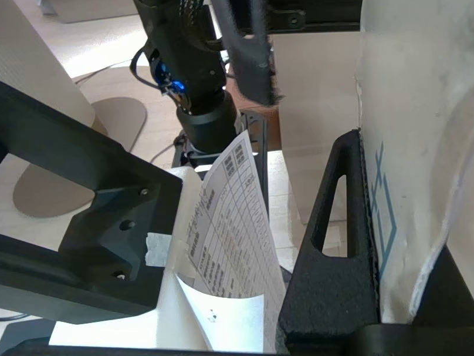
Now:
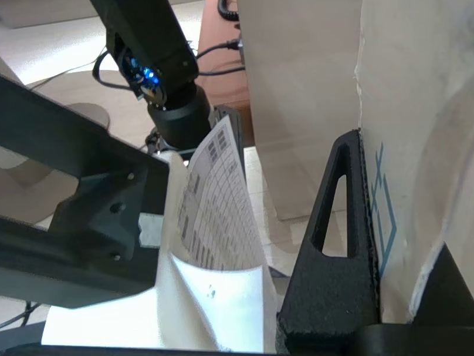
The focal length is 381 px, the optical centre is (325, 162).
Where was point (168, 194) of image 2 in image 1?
[179, 211]
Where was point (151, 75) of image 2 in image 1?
[178, 82]
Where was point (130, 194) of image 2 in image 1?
[141, 211]
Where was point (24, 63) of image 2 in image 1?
[73, 56]
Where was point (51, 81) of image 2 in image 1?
[96, 75]
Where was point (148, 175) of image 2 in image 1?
[160, 192]
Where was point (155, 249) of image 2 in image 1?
[160, 269]
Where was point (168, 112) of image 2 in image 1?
[194, 117]
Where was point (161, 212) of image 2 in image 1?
[170, 231]
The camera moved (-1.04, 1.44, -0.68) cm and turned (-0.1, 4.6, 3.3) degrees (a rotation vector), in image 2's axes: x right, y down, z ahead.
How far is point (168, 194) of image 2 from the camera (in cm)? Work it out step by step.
Same point in image 1: (179, 211)
Lens distortion: small
Without the rotation = (179, 211) rotated by (0.1, -4.6, -3.3) degrees = (146, 222)
Parallax in y = 222 − 194 = 28 px
Pixels from centre = 222 − 162 = 60 px
Depth = (focal length × move down − pixels from centre × move ahead) / parallax = (381 × 1.44 − 60 × (-0.68)) / 28 = (548.64 − (-40.8)) / 28 = 589.44 / 28 = 21.1 cm
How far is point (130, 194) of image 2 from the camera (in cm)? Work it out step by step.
Same point in image 1: (141, 211)
Lens distortion: small
Without the rotation = (141, 211) rotated by (0.1, -4.6, -3.3) degrees = (105, 224)
Parallax in y = 224 − 194 = 30 px
Pixels from centre = 224 − 162 = 62 px
Depth = (focal length × move down − pixels from centre × move ahead) / parallax = (381 × 1.44 − 62 × (-0.68)) / 30 = (548.64 − (-42.16)) / 30 = 590.8 / 30 = 19.7 cm
